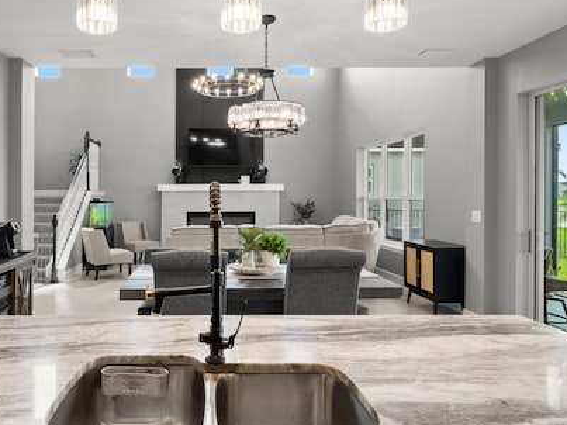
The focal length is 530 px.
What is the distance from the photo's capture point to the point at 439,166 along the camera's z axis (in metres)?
6.77

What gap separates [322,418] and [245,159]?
9224 millimetres

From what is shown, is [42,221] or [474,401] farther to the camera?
[42,221]

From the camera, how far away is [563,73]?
14.6ft

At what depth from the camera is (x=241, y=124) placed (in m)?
5.52

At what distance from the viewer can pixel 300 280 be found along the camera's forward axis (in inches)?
134

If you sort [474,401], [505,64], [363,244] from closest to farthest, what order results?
[474,401]
[505,64]
[363,244]

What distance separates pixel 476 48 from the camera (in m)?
5.03

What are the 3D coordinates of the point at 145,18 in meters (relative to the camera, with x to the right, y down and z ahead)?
(-1.04, -1.46, 3.88)

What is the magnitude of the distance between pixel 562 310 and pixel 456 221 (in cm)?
164

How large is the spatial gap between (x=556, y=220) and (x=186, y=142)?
6932 millimetres

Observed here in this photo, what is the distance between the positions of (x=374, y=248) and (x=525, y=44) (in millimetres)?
3171

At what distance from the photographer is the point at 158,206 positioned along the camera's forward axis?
10.1 metres

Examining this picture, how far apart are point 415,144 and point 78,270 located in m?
5.48

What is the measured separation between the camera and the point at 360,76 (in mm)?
9462

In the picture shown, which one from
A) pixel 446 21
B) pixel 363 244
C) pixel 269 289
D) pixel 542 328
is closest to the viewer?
pixel 542 328

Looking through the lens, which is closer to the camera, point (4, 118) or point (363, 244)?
point (4, 118)

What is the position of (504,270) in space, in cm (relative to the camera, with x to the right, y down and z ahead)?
(208, 55, 535)

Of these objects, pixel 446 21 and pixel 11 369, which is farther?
pixel 446 21

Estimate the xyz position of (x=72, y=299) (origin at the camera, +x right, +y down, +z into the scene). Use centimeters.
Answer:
(-250, 103, 613)

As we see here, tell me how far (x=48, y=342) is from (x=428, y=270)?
5039 mm

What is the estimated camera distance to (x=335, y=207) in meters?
10.7

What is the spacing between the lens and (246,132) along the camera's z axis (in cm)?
571
